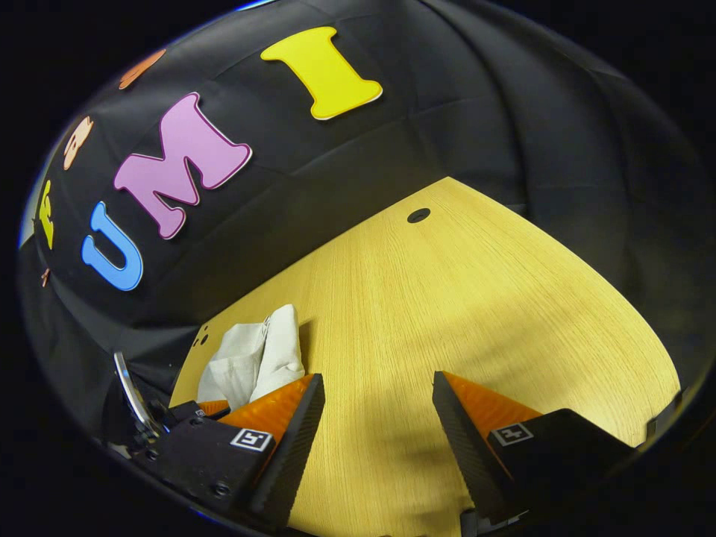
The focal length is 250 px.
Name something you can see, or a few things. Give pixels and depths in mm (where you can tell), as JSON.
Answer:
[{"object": "table", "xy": [447, 298], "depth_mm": 314}, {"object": "trousers", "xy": [256, 358]}]

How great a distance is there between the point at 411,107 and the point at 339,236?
471 millimetres

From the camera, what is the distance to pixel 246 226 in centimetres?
60.6

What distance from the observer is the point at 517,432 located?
55mm

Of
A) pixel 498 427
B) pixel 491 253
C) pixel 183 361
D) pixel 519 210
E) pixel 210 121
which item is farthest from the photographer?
pixel 183 361

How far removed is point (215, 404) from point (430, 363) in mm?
324

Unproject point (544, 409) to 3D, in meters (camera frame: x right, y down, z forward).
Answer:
(0.167, 0.146, 0.130)

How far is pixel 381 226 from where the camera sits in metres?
0.606

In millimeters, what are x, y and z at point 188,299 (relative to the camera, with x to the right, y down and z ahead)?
(-641, 125, 728)

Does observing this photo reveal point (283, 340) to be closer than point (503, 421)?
No

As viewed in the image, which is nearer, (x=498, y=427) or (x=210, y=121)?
(x=498, y=427)

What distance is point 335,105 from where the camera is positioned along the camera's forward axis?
439 millimetres

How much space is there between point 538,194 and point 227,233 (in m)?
0.892

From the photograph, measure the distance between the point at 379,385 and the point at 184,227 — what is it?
663 millimetres

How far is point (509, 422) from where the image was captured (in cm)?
6.9

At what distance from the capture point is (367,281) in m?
0.456

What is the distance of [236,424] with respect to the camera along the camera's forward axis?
0.079 meters

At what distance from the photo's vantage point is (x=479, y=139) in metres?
0.506
